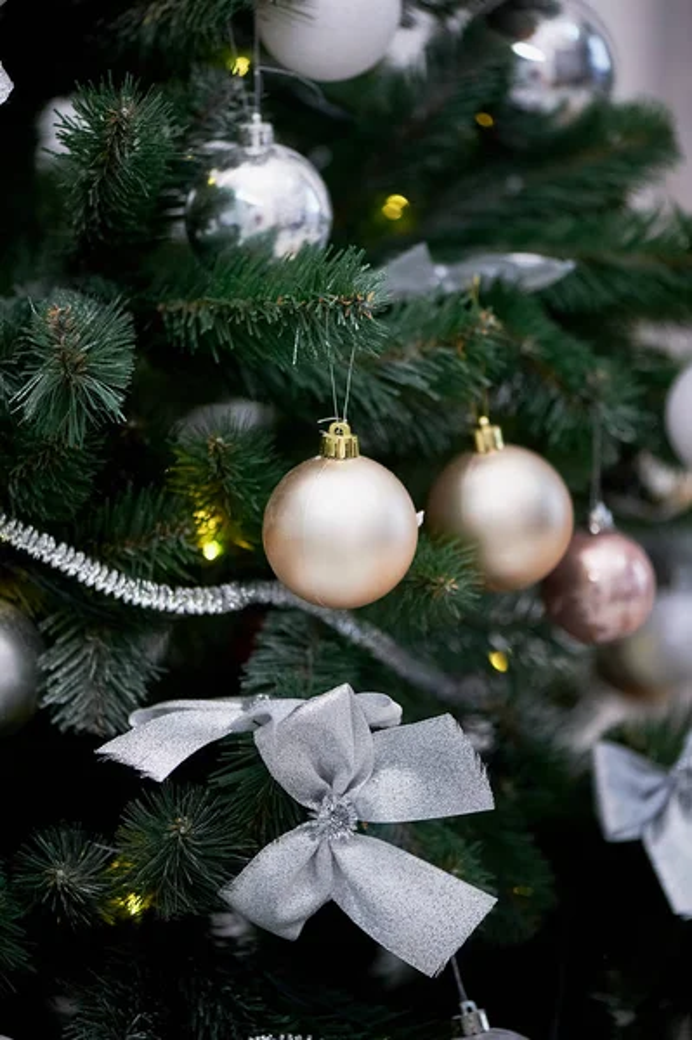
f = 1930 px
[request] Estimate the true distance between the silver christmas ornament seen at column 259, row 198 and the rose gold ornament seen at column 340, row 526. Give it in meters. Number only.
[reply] 0.158
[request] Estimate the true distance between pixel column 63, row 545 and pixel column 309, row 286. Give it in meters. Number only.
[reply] 0.157
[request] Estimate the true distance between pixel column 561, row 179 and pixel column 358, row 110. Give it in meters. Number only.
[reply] 0.123
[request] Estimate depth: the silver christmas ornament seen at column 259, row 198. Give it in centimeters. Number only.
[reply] 81.7
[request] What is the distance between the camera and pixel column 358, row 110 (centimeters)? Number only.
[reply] 100.6
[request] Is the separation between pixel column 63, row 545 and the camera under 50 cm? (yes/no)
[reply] No
